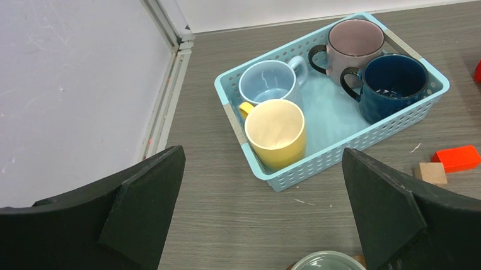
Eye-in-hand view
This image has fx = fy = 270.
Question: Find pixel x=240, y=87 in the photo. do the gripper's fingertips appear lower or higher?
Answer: In the photo, the gripper's fingertips appear lower than pixel x=240, y=87.

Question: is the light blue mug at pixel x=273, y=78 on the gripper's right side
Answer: yes

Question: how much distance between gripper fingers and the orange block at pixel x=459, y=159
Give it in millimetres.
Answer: The gap is 346 mm.

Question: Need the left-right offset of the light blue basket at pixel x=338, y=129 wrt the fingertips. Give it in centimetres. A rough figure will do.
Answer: From here, 12 cm to the right.

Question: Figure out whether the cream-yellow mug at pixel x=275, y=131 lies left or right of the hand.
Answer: Right!

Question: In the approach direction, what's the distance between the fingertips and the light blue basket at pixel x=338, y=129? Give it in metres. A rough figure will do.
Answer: Roughly 0.20 m ahead of the tips.

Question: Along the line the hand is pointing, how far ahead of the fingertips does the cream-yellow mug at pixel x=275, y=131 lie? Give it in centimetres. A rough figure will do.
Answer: Approx. 15 cm.

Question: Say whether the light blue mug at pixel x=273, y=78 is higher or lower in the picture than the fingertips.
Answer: The light blue mug at pixel x=273, y=78 is higher in the picture.

